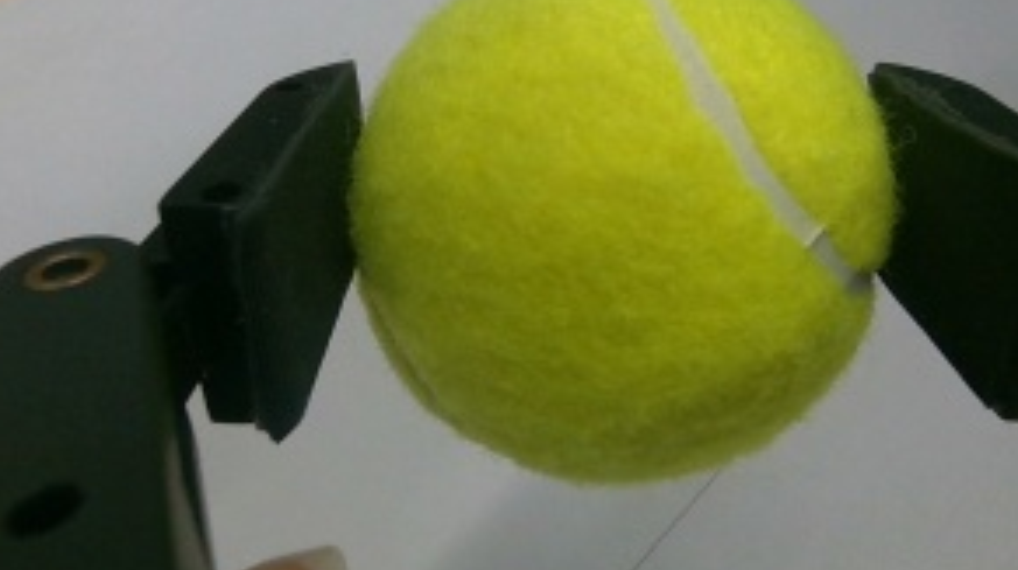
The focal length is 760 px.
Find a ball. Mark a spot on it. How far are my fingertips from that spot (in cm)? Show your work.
Where the fingertips would meet: pixel (596, 149), depth ~ 10.8 cm
Ball: pixel (624, 211), depth ~ 7.9 cm
Forward = object depth - fingertip depth = 7.9 - 10.8 = -2.9 cm
Right of the fingertips ~ 0.2 cm
Down from the fingertips ~ 0.8 cm
Straight-line distance = sqrt(forward**2 + right**2 + down**2) = sqrt((-2.9)**2 + 0.2**2 + 0.8**2) = 3.0 cm
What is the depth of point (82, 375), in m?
0.060
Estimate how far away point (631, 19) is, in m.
0.084
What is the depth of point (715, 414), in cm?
8.4
